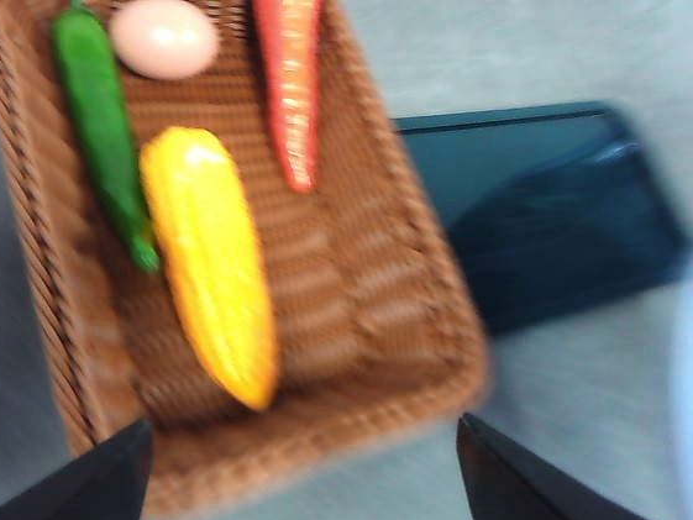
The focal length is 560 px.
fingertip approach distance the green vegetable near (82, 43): 22.4 cm
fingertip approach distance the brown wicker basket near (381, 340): 18.5 cm
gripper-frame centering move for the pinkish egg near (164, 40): left: 8.1 cm; up: 9.6 cm
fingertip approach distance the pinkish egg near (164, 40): 24.3 cm
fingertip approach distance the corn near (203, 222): 15.9 cm
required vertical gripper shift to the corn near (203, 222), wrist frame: up: 1.0 cm
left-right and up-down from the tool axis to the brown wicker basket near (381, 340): right: 4.1 cm; down: 6.4 cm
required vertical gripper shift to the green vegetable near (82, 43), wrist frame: up: 9.2 cm
